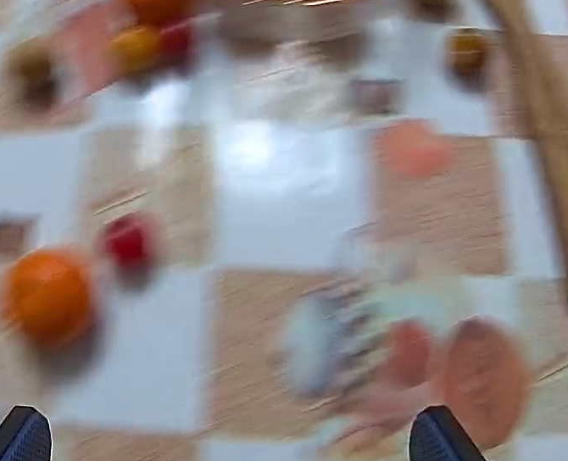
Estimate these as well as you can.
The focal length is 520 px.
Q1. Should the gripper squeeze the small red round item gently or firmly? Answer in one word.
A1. Gently

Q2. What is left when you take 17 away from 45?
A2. Twenty-eight

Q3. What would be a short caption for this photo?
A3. Colourful round produce on a patterned surface

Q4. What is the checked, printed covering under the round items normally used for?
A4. Covering and protecting a table

Q5. Range to the long wooden stick at (537, 78), in cm? Number only.
A5. 23.0

